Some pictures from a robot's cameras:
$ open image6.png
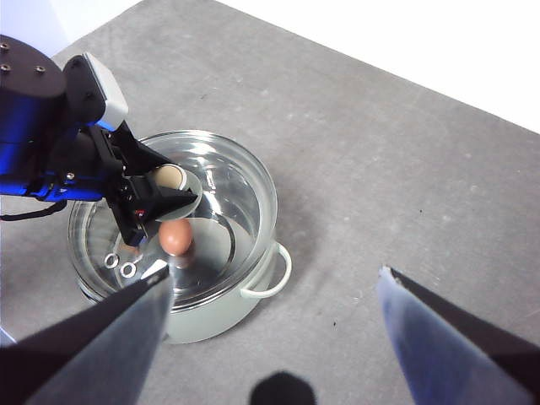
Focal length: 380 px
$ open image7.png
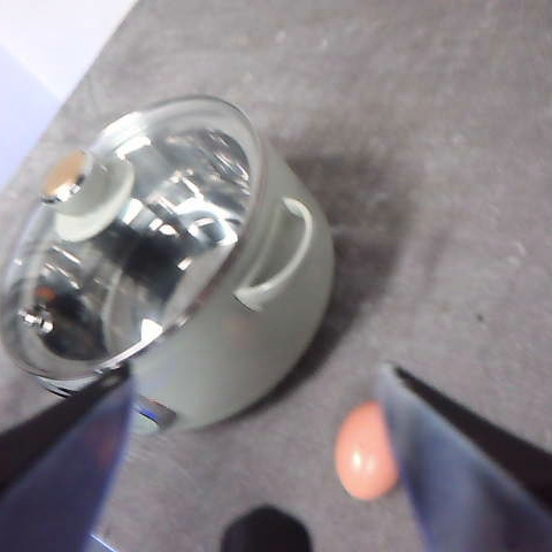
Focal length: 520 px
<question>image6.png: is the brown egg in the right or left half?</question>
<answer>left</answer>
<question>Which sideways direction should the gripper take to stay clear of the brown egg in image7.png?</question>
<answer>left</answer>
